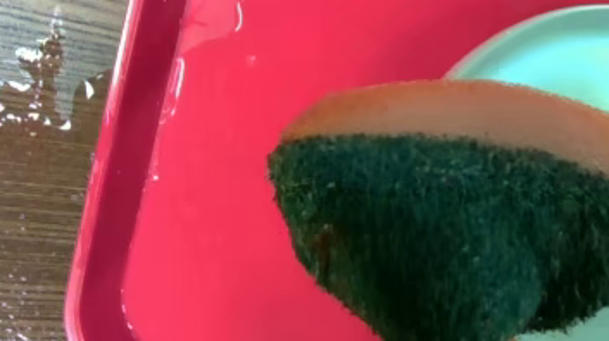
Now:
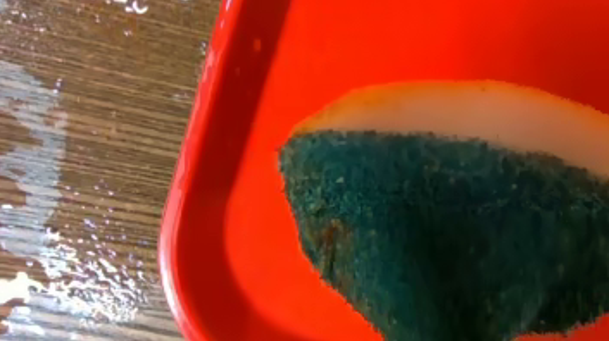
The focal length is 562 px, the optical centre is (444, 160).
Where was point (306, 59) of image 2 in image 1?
[176, 157]
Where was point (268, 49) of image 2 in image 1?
[144, 153]
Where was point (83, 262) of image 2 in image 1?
[3, 338]
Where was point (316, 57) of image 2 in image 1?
[184, 155]
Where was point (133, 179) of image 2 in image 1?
[42, 266]
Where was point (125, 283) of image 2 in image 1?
out of view
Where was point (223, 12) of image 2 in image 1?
[102, 133]
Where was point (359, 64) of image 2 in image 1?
[219, 156]
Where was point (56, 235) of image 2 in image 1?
out of view
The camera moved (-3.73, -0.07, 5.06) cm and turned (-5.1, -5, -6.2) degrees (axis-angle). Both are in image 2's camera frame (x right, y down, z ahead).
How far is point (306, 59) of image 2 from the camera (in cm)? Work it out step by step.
Match in image 1: (176, 157)
Lens distortion: small
Without the rotation = (176, 157) rotated by (5.1, 5, 6.2) degrees = (237, 82)
Parallax in x = 237 - 306 = -69 px
Pixels from centre = 237 - 444 = -207 px
Depth = (focal length * move right - pixels from centre * move ahead) / parallax = (562 * (-3.73) - (-207) * 5.06) / (-69) = (-2096.26 - (-1047.42)) / (-69) = -1048.84 / (-69) = 15.2 cm
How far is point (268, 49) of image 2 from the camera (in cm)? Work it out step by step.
Match in image 1: (144, 153)
Lens distortion: small
Without the rotation = (144, 153) rotated by (5.1, 5, 6.2) degrees = (207, 75)
Parallax in x = 207 - 268 = -61 px
Pixels from centre = 207 - 444 = -237 px
Depth = (focal length * move right - pixels from centre * move ahead) / parallax = (562 * (-3.73) - (-237) * 5.06) / (-61) = (-2096.26 - (-1199.22)) / (-61) = -897.04 / (-61) = 14.7 cm
